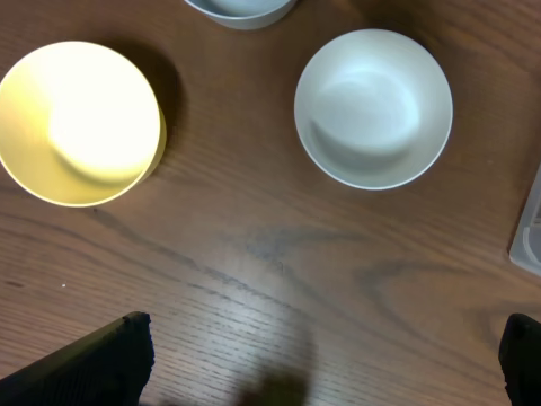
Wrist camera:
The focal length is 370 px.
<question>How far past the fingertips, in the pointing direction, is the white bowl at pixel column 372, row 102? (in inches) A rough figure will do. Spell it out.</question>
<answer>Ten inches</answer>
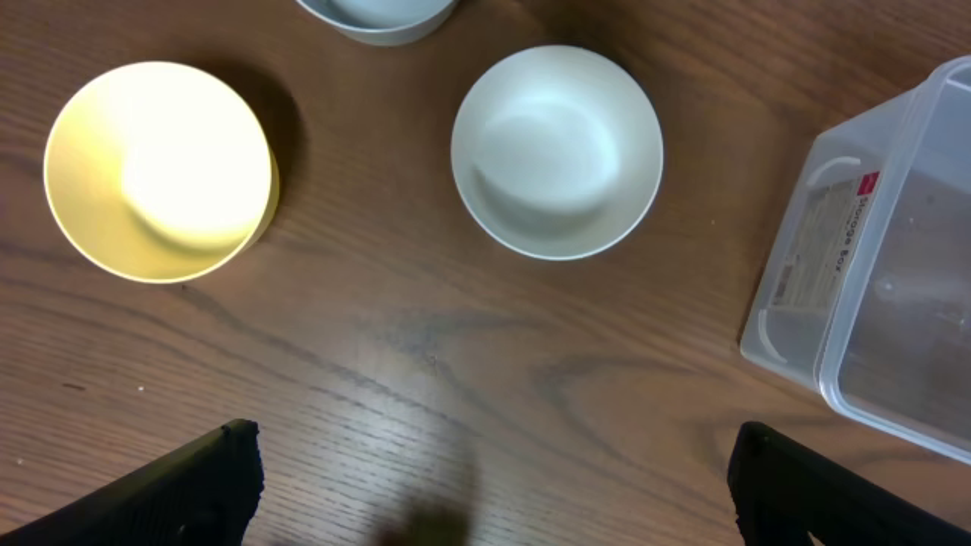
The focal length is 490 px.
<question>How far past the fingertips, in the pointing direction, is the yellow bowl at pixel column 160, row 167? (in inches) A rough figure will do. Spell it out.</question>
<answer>Nine inches</answer>
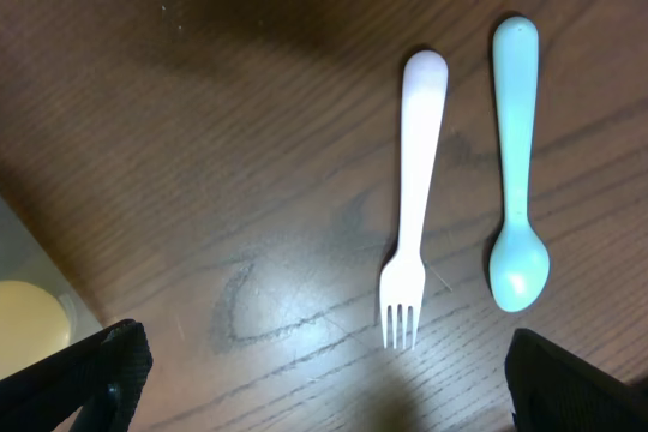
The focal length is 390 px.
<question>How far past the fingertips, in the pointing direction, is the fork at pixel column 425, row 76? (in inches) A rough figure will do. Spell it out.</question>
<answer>Five inches</answer>
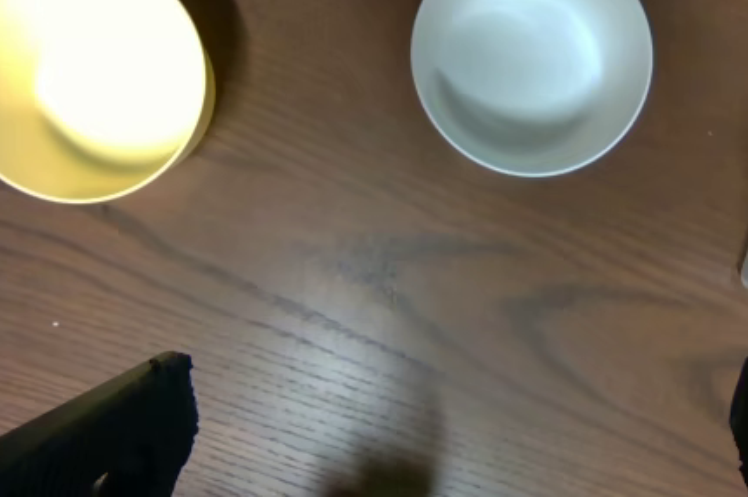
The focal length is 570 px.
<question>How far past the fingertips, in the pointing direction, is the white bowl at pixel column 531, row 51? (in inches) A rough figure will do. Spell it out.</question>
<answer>Ten inches</answer>
